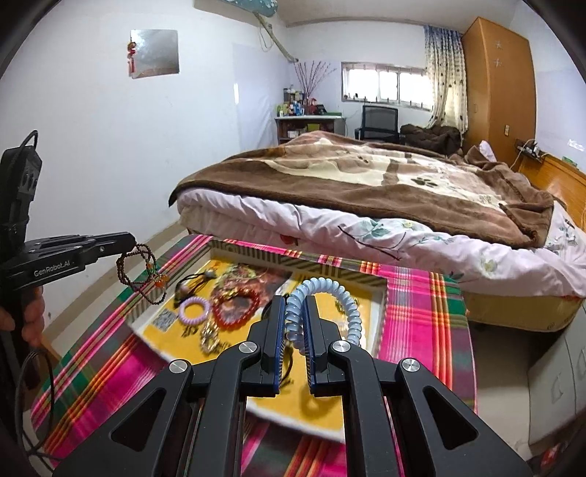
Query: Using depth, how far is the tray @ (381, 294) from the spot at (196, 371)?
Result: Roughly 0.296 metres.
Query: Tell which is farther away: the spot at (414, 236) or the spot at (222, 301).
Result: The spot at (414, 236).
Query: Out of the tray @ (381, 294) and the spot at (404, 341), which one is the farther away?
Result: The tray @ (381, 294).
